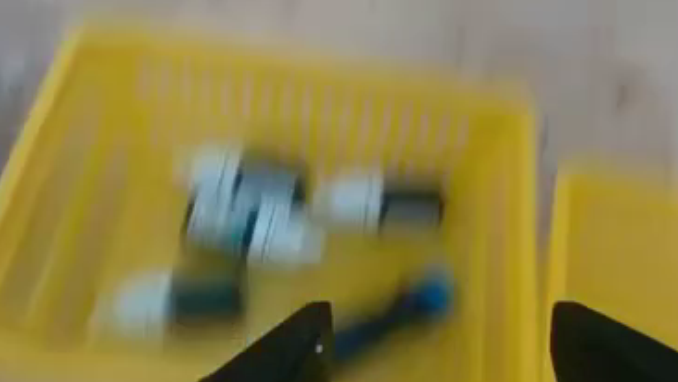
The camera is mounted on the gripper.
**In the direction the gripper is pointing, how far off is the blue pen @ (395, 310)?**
About 86 mm.

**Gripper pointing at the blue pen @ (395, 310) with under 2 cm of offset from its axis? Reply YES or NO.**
NO.

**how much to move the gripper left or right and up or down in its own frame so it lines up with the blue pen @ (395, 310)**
Left 7 mm / down 45 mm.

